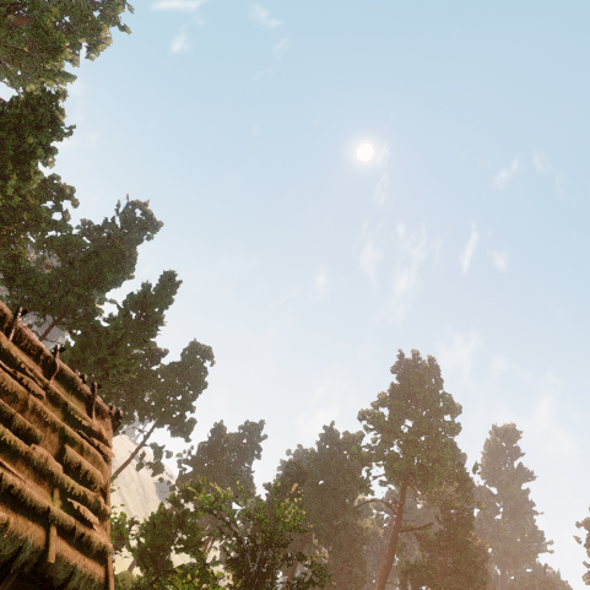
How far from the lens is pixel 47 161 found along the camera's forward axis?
35.7 meters

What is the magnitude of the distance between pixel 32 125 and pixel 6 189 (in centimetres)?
587

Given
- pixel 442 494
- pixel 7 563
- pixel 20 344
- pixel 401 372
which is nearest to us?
pixel 7 563

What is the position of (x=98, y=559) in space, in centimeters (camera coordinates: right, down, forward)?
(-489, 660, 962)

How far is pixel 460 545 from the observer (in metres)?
54.1

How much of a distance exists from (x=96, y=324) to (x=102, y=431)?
37272 mm

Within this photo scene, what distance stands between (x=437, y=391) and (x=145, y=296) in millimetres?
50361

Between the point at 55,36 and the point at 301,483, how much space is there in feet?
211

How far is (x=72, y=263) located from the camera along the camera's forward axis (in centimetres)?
4831

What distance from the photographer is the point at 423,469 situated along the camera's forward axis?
56.7 metres

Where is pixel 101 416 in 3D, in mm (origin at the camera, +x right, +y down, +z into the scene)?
(-6743, 4241, 13493)

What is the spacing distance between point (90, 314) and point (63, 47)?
2892cm

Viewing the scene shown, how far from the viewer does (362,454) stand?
61.4 metres

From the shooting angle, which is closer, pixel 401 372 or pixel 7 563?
pixel 7 563

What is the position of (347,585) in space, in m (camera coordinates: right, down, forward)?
(7.92, 43.85, 58.84)

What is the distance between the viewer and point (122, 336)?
158 ft

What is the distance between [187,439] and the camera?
2108 inches

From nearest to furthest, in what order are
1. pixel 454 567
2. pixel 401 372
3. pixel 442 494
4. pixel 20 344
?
pixel 20 344 < pixel 454 567 < pixel 442 494 < pixel 401 372

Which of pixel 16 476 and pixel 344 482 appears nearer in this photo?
pixel 16 476

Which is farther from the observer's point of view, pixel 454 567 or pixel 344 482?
pixel 344 482

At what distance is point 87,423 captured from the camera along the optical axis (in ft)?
40.2

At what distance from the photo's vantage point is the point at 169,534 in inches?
1381

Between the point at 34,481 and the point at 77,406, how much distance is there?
11.8 ft
